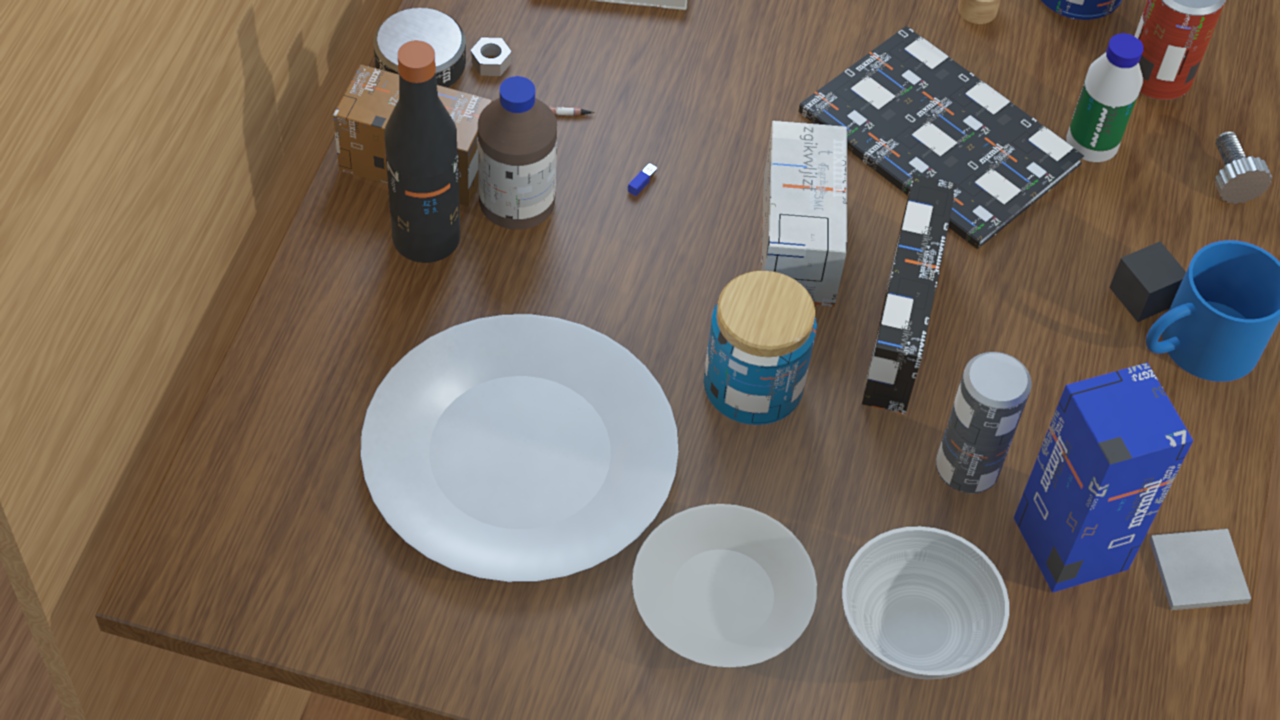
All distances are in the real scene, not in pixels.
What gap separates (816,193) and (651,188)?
0.170 meters

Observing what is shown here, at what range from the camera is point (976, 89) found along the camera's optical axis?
1925mm

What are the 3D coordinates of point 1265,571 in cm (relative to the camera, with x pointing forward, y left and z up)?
(267.0, -81.6, -27.6)

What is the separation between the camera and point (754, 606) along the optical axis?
160.6 cm

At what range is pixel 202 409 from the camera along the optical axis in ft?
5.544

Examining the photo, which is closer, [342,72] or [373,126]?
[373,126]

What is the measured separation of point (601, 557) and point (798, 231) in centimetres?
33.3

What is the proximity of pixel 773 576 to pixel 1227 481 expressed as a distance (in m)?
0.397

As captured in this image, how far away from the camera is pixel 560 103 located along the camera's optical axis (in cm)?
190.3

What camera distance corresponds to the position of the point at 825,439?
1.704m

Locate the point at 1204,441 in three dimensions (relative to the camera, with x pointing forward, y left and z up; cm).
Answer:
(172.3, -47.5, -6.9)

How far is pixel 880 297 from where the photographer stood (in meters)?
1.792

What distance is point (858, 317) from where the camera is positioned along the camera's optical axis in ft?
5.835

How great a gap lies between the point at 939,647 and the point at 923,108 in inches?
21.89

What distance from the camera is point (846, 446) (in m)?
1.701

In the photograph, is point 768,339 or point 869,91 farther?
point 869,91

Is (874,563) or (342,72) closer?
(874,563)
